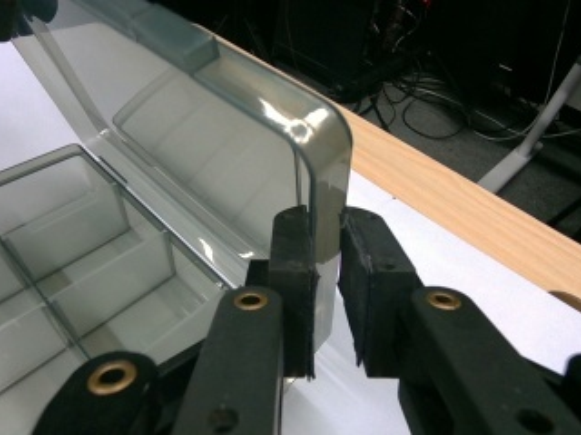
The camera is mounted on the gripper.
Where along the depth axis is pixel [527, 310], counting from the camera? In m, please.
Roughly 0.25m.
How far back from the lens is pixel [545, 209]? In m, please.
Roughly 1.33m.
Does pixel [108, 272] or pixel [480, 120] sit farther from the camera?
Pixel [480, 120].
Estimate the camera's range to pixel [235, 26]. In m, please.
Roughly 1.37m.
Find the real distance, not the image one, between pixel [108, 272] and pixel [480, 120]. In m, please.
Roughly 1.76m.
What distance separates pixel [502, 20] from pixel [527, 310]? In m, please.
Roughly 1.65m.
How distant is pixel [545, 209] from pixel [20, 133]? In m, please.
Roughly 1.48m.
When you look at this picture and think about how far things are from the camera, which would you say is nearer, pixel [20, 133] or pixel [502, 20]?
Pixel [20, 133].
